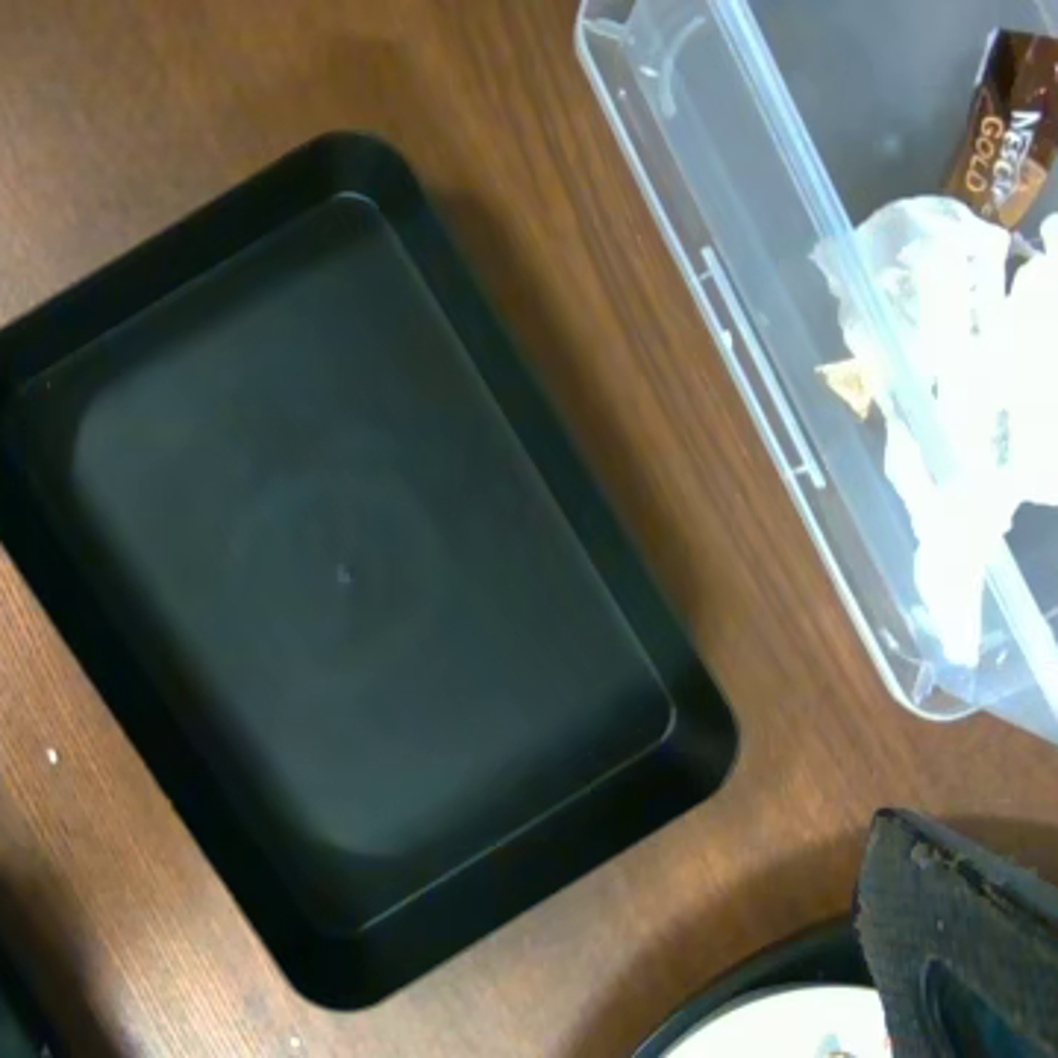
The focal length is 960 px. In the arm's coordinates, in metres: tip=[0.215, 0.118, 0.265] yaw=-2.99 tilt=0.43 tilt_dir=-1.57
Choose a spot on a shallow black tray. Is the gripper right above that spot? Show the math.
Shallow black tray: at (263, 456)
Going straight down, the gripper lands at: (353, 595)
Offset right in the image: about -0.034 m
Offset up in the image: about 0.054 m
Image right, in the arm's axes = (cos(yaw), sin(yaw)) = (cos(-2.99), sin(-2.99)) = (-0.989, -0.151)
Image up, in the arm's axes = (-sin(yaw), cos(yaw)) = (0.151, -0.989)
Move = offset right * image right + offset up * image up = -0.034 * (-0.989, -0.151) + 0.054 * (0.151, -0.989) = (0.042, -0.048) m
Target = tip + move = (0.215, 0.118) + (0.042, -0.048) = (0.257, 0.070) m
Length of the move = sqrt(0.042^2 + (-0.048)^2) = 0.064 m
Lined up (within 0.02 m)? 0.064 >= 0.02, so no
